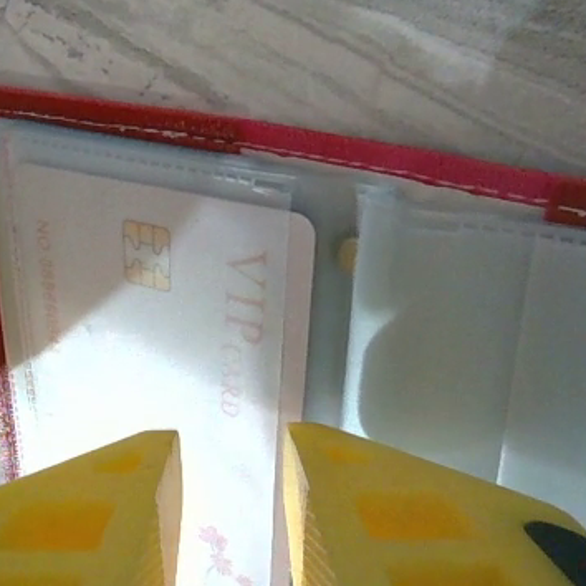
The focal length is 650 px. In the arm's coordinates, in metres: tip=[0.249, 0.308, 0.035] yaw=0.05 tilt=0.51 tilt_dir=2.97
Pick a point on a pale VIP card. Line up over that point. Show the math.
Pale VIP card: at (159, 295)
Spot straight below the gripper: (272, 405)
Gap right in the picture ≈ -0.020 m
Gap up in the picture ≈ 0.015 m
Picture right, in the arm's axes = (cos(yaw), sin(yaw)) = (cos(0.05), sin(0.05)) = (0.999, 0.050)
Picture up, in the arm's axes = (-sin(yaw), cos(yaw)) = (-0.050, 0.999)
Move = gap right × picture right + gap up × picture up = -0.020 × (0.999, 0.050) + 0.015 × (-0.050, 0.999) = (-0.021, 0.014) m
Target = tip + move = (0.249, 0.308) + (-0.021, 0.014) = (0.228, 0.322) m
Length of the move = √((-0.021)² + 0.014²) = 0.025 m
Lined up already (within 0.02 m)? 0.025 ≥ 0.02, so no
